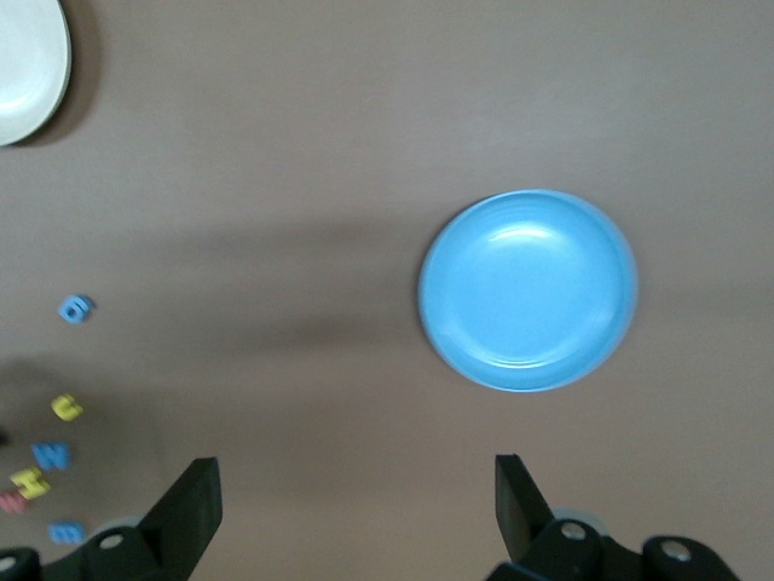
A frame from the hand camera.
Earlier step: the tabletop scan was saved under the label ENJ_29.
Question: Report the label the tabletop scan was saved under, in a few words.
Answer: ENJ_29

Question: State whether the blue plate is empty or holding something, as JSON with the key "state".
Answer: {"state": "empty"}

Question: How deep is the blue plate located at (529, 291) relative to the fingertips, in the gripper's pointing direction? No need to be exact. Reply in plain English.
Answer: It's 30 centimetres.

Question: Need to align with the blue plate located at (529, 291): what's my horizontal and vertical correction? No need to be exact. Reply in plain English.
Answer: Jog 15 centimetres to the right and 3 centimetres up.

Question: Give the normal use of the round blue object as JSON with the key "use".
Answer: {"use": "serving or holding food"}

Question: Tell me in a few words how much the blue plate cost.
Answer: Can't tell from the photo.

